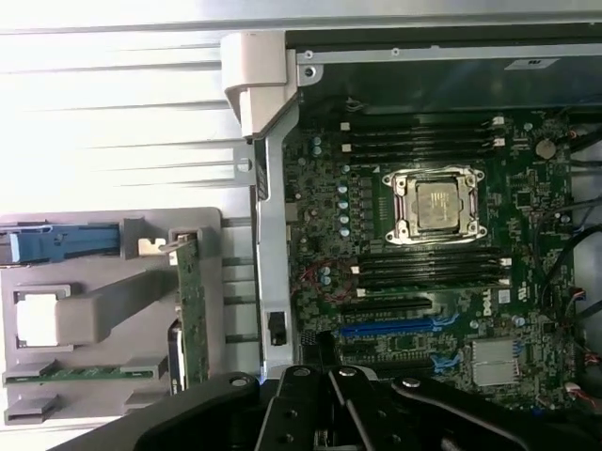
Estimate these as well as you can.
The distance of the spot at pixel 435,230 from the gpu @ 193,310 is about 24.1cm.
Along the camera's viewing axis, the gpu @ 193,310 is 32.0cm out.
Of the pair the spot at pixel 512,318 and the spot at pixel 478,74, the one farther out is the spot at pixel 512,318.
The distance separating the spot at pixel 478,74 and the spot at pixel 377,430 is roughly 26.9cm.
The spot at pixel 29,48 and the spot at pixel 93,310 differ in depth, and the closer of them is the spot at pixel 93,310.
